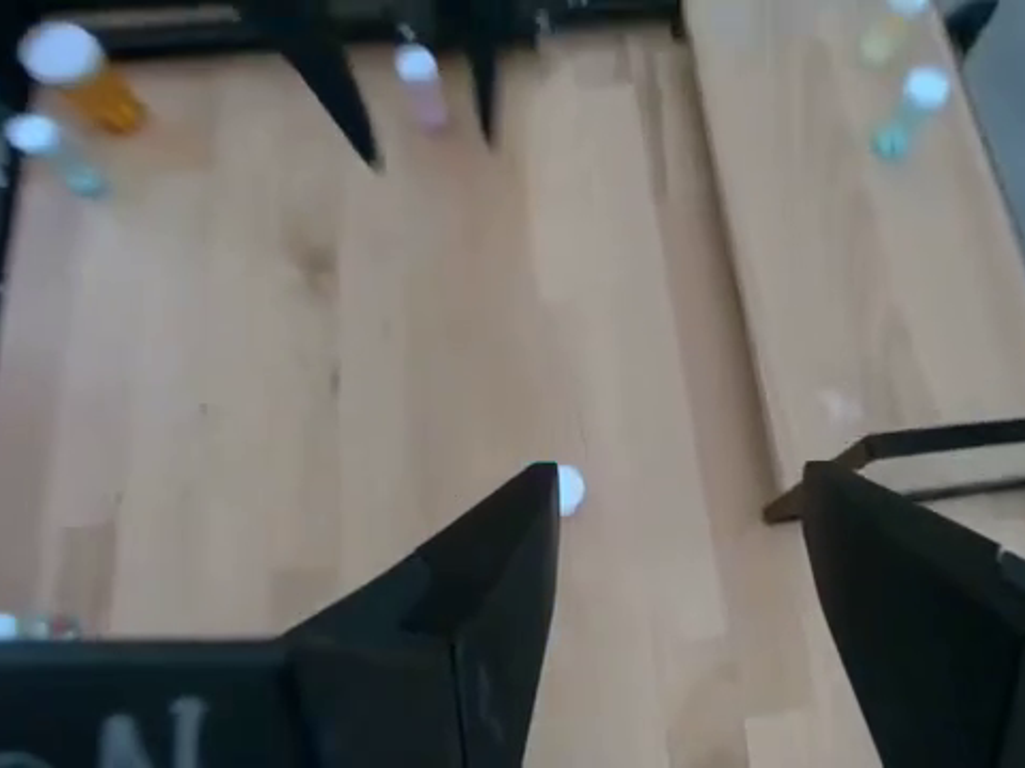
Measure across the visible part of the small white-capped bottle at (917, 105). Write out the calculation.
Physical size ≈ 6.6 cm
Opposite edges: (888, 158), (938, 69)
Size in pixels = √((938 − 888)² + (158 − 69)²) = 102 px
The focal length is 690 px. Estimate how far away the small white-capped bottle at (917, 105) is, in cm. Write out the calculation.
Distance from the camera = focal length × physical size / size in pixels = 690 × 6.6 / 102 = 44.6 cm
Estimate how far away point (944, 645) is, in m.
0.066
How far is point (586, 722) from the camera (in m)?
0.410
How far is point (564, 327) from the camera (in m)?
0.491
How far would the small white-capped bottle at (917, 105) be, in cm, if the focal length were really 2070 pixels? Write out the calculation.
Distance from the camera = focal length × physical size / size in pixels = 2070 × 6.6 / 102 = 133.9 cm
